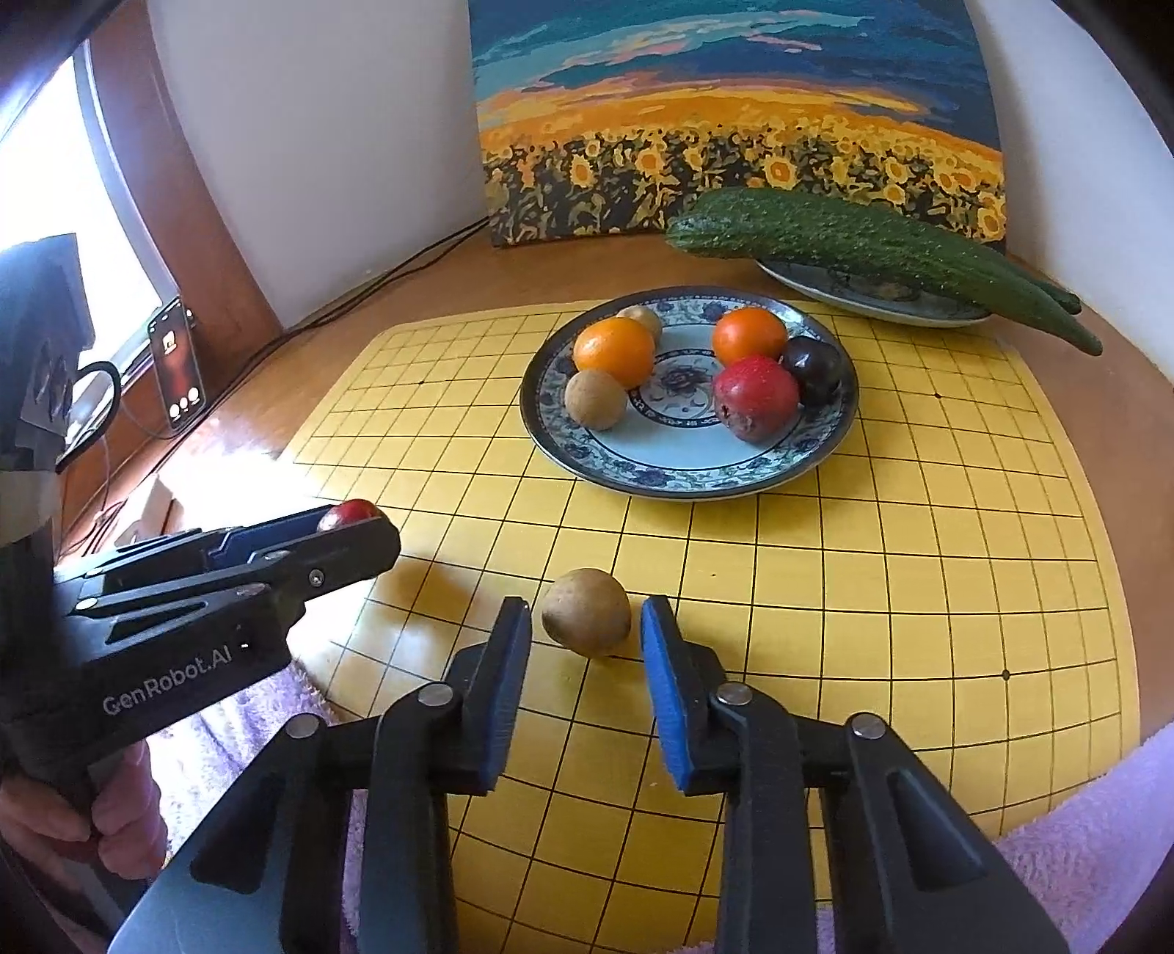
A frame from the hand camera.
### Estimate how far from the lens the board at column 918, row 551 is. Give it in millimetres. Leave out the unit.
129

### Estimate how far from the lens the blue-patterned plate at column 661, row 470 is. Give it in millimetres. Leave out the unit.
168

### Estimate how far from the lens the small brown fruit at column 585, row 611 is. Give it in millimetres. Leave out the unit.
119

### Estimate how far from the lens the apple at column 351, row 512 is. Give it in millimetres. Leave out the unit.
146

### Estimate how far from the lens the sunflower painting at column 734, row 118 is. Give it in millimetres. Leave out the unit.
265

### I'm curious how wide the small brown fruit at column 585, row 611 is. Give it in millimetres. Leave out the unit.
27

